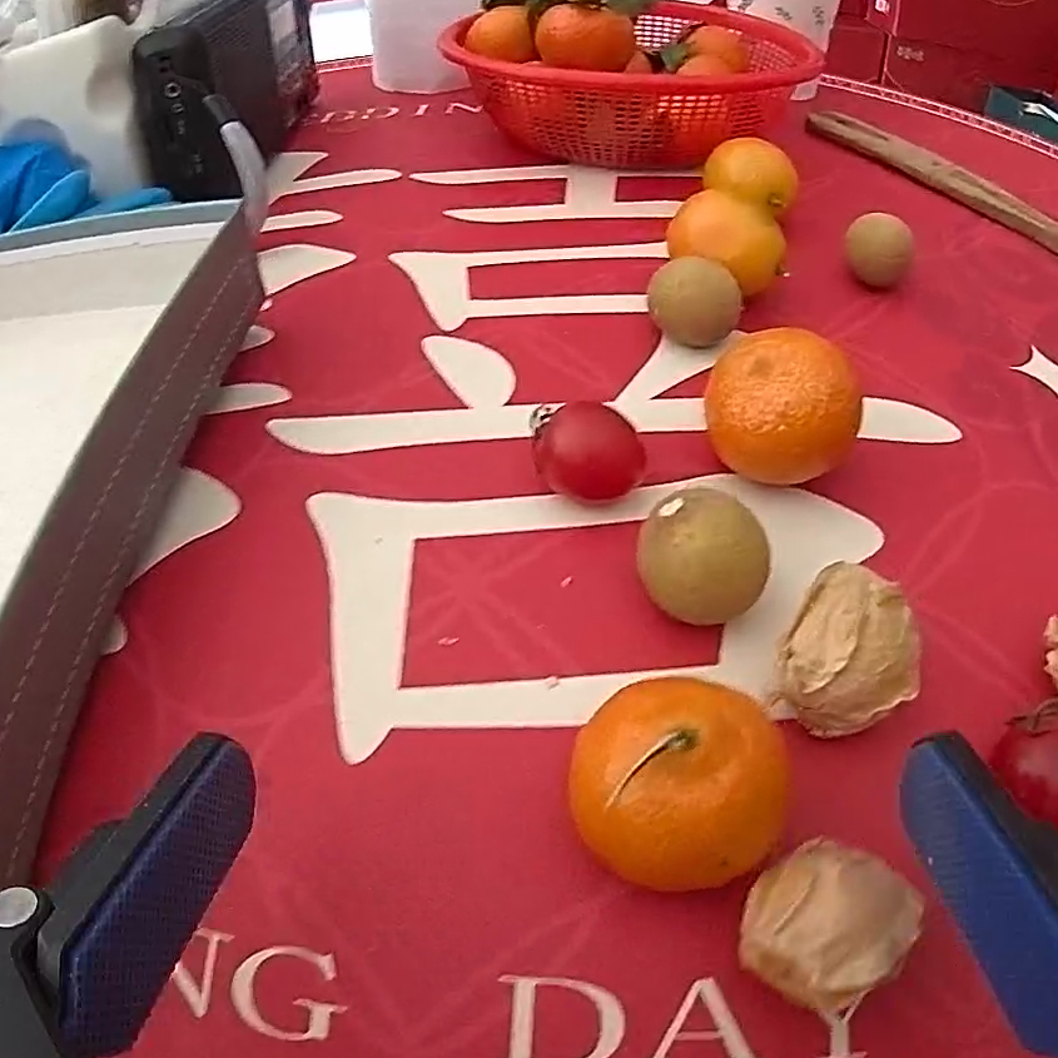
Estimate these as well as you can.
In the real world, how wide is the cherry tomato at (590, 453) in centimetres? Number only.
2.4
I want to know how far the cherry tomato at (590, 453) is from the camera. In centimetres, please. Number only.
16.3
